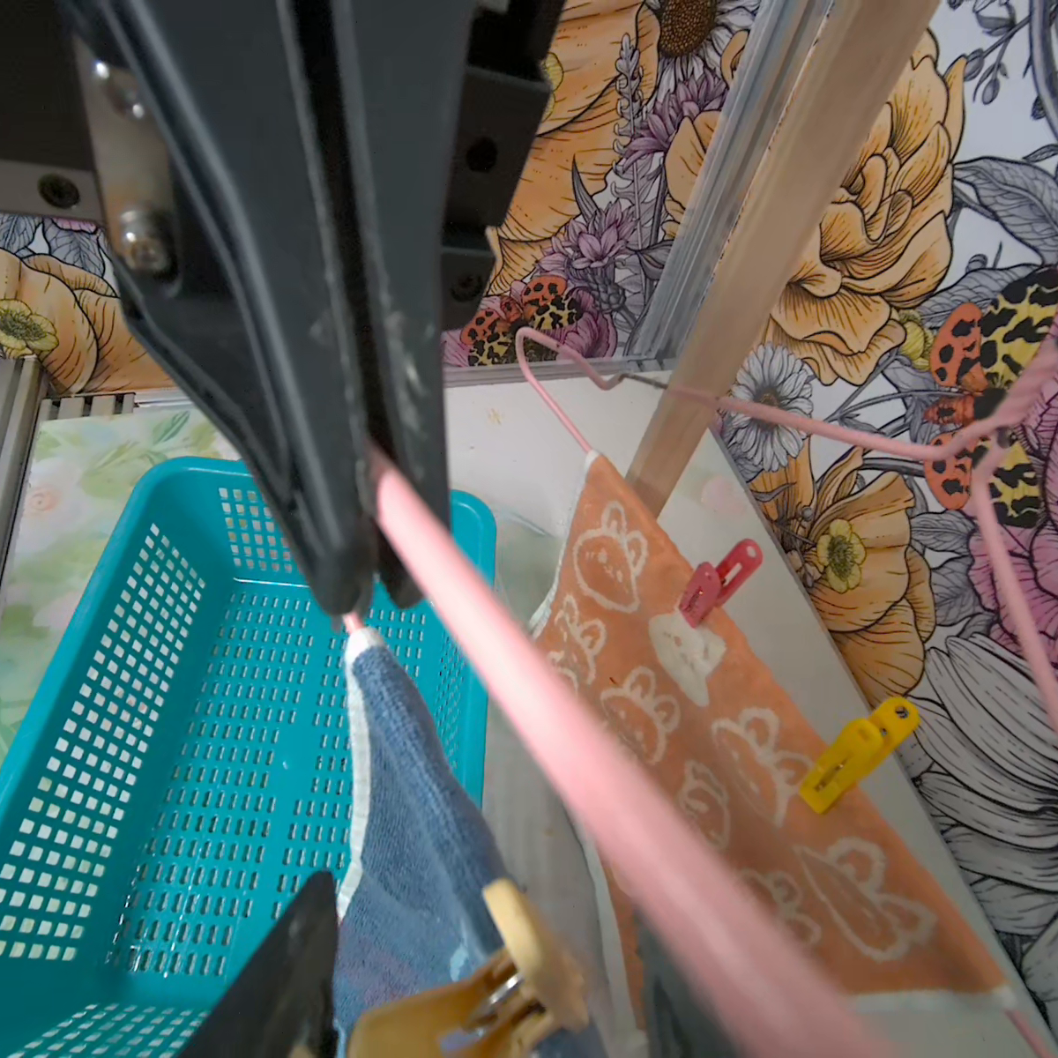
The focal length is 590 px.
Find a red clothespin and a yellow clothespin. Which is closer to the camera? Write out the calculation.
Red clothespin: at (711, 585), depth ≈ 25.9 cm
Yellow clothespin: at (865, 743), depth ≈ 21.1 cm
Depths: 21.1 < 25.9
Closer to the camera: yellow clothespin
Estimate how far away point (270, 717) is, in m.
0.449
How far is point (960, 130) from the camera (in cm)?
40.4
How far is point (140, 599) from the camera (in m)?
0.413
